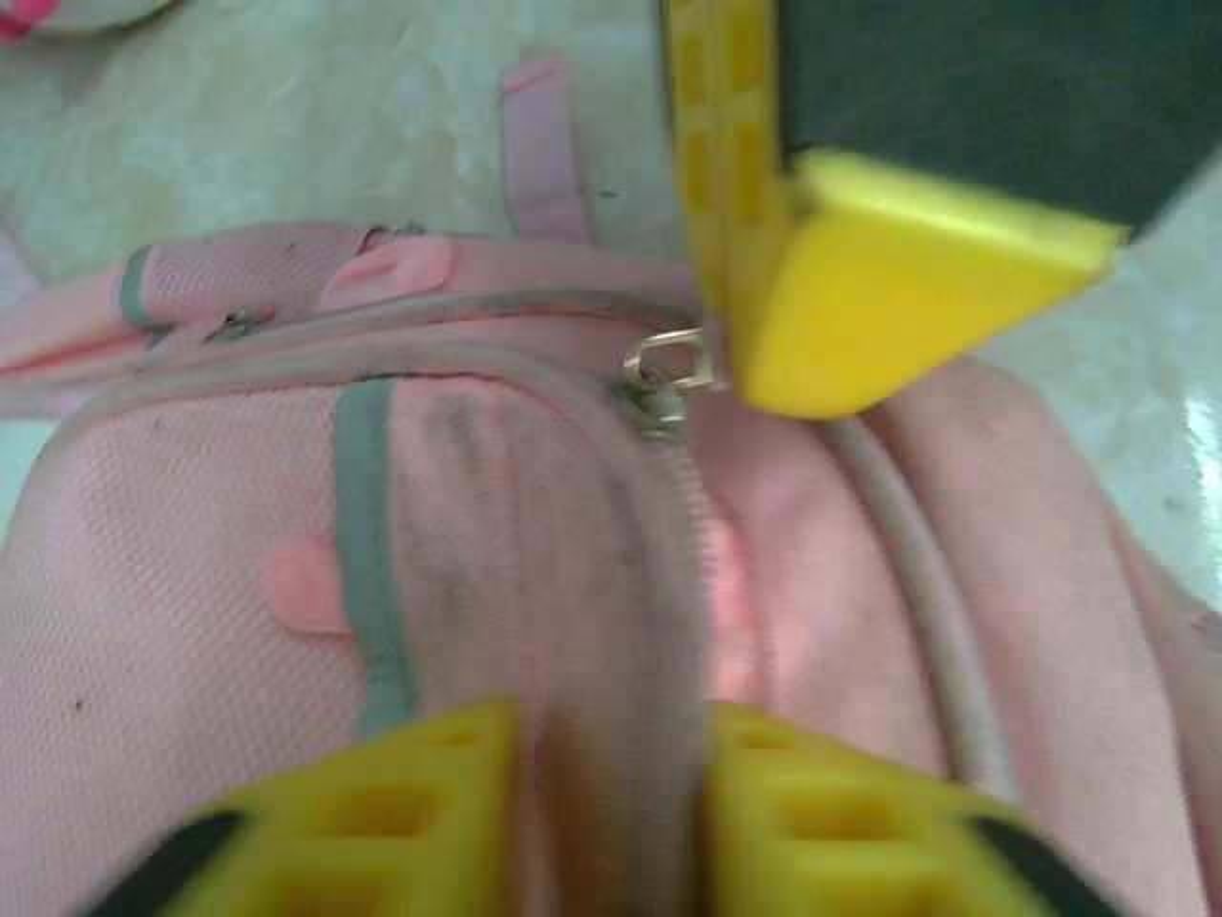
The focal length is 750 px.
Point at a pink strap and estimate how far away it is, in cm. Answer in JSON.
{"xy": [537, 132], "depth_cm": 28.6}
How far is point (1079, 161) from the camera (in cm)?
6.4
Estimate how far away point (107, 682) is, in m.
0.126
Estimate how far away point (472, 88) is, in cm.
30.5
